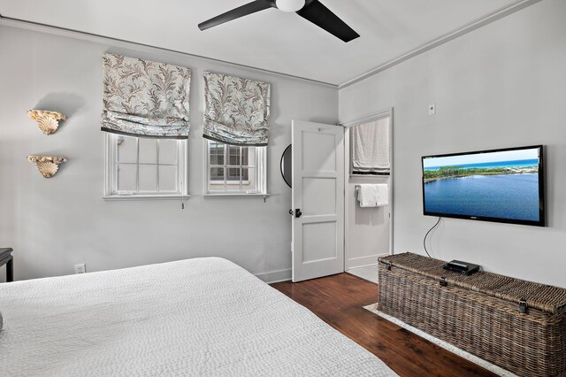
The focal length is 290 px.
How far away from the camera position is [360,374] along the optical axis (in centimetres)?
84

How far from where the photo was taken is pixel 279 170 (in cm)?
371

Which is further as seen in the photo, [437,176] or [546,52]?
[437,176]

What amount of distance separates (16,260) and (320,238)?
310 cm

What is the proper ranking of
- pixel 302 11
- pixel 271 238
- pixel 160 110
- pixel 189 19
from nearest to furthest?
pixel 302 11 < pixel 189 19 < pixel 160 110 < pixel 271 238

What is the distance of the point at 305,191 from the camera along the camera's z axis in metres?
3.69

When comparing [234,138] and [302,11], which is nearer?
[302,11]

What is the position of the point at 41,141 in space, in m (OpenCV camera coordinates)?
(-2.15, -0.42, 2.56)

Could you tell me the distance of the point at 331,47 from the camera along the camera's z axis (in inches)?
116

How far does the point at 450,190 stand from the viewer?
104 inches

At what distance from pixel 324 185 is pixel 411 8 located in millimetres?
2142

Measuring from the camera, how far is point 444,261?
270cm

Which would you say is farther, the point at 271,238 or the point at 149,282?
the point at 271,238

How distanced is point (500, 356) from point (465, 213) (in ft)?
3.60

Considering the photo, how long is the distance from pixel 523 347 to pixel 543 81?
186 cm

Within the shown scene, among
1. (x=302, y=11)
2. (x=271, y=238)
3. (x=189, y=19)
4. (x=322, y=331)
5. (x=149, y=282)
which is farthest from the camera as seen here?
(x=271, y=238)

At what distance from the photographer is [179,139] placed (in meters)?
3.07

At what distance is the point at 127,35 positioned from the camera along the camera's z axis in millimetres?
2705

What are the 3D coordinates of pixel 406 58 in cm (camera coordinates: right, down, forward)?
(134, -141, 312)

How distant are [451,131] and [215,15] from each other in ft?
7.73

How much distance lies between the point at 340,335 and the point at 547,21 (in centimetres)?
268

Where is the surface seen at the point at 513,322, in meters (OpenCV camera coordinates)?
(1.49, 0.87, 1.86)

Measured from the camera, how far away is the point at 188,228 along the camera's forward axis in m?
3.16
